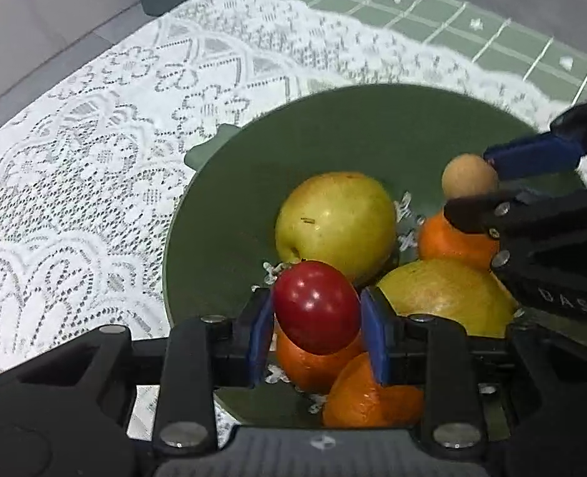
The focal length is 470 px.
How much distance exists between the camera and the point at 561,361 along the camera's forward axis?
3.24 inches

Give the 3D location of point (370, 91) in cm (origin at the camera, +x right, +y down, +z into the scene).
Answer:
(4.2, -8.1, 24.6)

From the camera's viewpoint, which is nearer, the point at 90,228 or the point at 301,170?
the point at 301,170

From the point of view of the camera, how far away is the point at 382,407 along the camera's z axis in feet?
0.557

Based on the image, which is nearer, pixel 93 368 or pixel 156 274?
pixel 93 368

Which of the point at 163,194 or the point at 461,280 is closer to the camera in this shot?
the point at 461,280

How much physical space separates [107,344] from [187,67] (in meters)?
0.390

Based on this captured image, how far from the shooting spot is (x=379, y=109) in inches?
9.93

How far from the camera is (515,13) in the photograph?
3.720 feet

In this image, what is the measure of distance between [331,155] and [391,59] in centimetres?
17.7

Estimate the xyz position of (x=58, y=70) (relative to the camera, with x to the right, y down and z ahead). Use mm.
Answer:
(-764, -515, 1287)

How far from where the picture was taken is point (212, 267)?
229mm

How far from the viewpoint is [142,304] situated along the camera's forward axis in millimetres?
284

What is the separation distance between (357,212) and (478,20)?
0.313m

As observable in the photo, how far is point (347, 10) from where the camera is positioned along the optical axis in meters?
0.449

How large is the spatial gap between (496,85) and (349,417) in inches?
12.07

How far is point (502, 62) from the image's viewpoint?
0.368 m

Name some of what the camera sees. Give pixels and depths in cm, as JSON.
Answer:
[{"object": "yellow fruit", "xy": [445, 296], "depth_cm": 19.1}, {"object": "red tomato", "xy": [315, 307], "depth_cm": 15.1}, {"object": "green bowl", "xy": [370, 127], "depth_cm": 26.0}]
